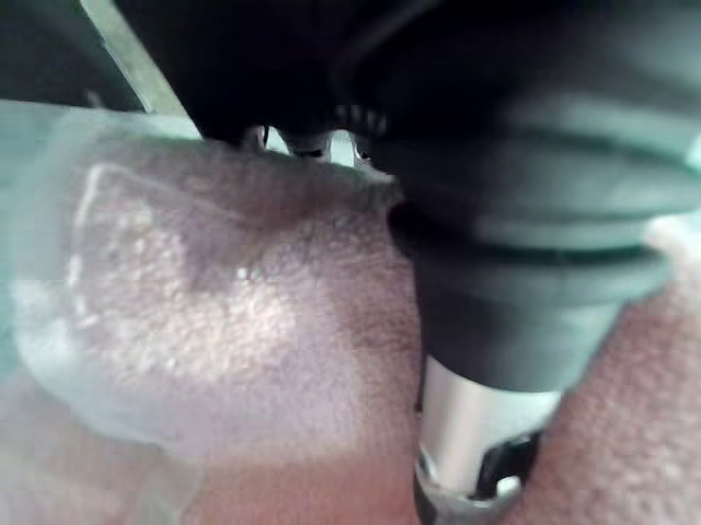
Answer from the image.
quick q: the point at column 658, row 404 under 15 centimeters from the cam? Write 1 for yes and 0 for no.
1
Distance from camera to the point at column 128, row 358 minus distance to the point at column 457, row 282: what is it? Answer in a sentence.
The point at column 128, row 358 sits deeper in the scene than the point at column 457, row 282, by 5.3 centimeters.
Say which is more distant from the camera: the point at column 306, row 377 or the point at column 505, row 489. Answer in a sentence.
Ranking the point at column 306, row 377 and the point at column 505, row 489 by depth, the farther comes out as the point at column 306, row 377.
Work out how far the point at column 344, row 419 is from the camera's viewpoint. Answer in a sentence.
Measured from the camera, the point at column 344, row 419 is 8.6 centimeters away.
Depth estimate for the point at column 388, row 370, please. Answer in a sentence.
The point at column 388, row 370 is at a depth of 8.3 centimeters.
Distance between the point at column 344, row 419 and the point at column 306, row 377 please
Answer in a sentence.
The segment joining the point at column 344, row 419 and the point at column 306, row 377 has a length of 1.5 centimeters.
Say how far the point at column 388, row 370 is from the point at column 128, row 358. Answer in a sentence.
Going straight from the point at column 388, row 370 to the point at column 128, row 358 covers 7.6 centimeters.
